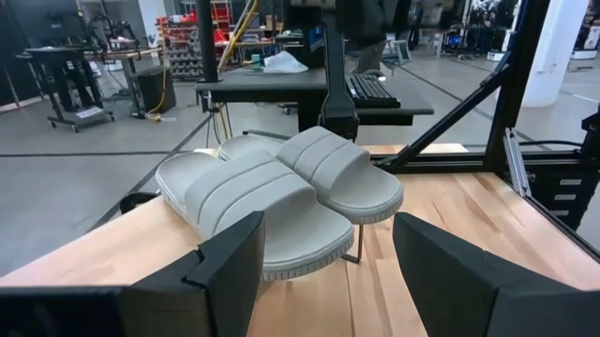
forward fingertip travel left to the grey slides at (x=280, y=191) = 14.4 cm
the grey slides at (x=280, y=191) side-to-side offset from the jaws = Left 3.0 cm
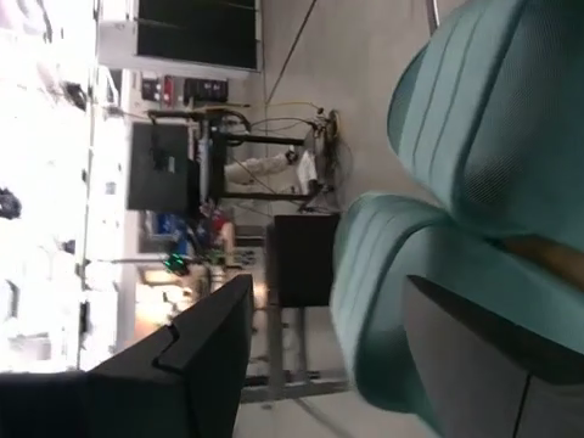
forward fingertip travel left to the teal slides at (x=484, y=110) = 5.6 cm
the teal slides at (x=484, y=110) side-to-side offset from the jaws = Right 6.2 cm
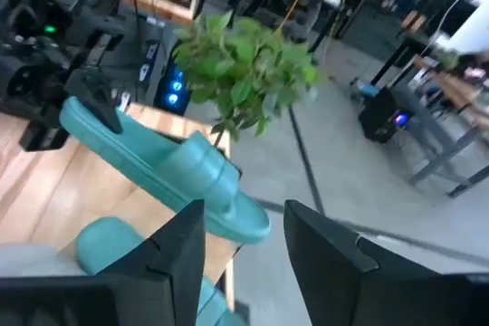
forward fingertip travel left to the held slide at (x=162, y=172) = 17.3 cm
the held slide at (x=162, y=172) side-to-side offset from the jaws = Left 7.1 cm
